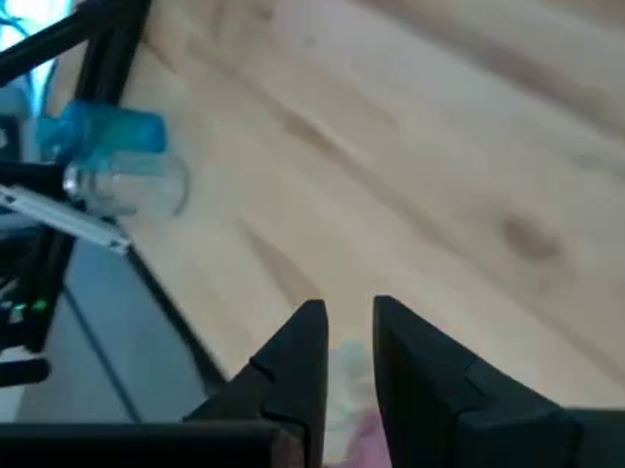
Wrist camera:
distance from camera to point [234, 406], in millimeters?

Around 60 mm

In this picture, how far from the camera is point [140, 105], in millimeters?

Around 525 mm

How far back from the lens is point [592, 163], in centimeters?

Around 25.0 cm

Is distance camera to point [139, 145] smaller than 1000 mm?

Yes

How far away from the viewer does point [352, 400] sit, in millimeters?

Around 349 mm

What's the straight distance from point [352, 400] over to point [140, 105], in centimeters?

Around 37.6 cm

